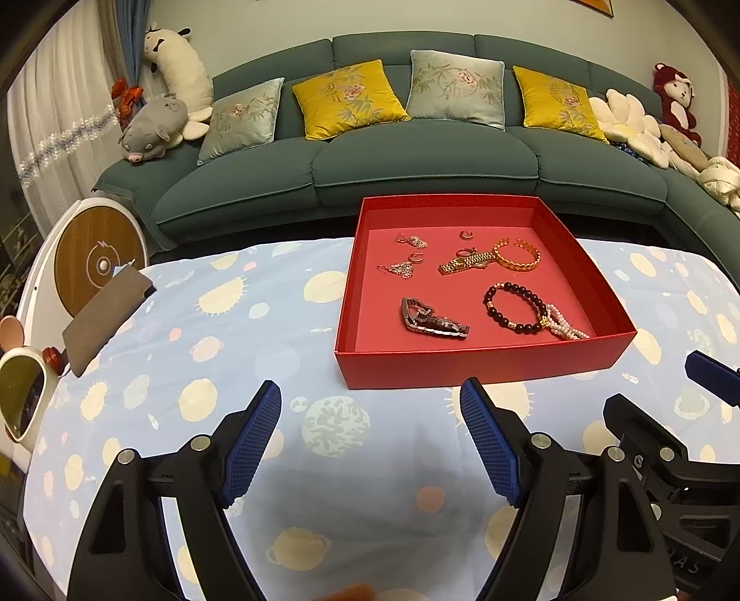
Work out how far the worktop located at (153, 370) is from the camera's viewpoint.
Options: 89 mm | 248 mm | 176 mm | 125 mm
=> 248 mm
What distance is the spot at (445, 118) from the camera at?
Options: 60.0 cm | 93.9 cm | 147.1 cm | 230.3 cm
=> 93.9 cm
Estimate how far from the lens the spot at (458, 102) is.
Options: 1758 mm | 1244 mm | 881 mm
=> 881 mm
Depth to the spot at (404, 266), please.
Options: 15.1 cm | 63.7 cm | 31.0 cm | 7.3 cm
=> 31.0 cm
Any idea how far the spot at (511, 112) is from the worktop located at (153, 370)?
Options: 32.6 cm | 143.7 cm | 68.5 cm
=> 143.7 cm
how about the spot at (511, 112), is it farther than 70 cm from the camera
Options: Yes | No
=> Yes
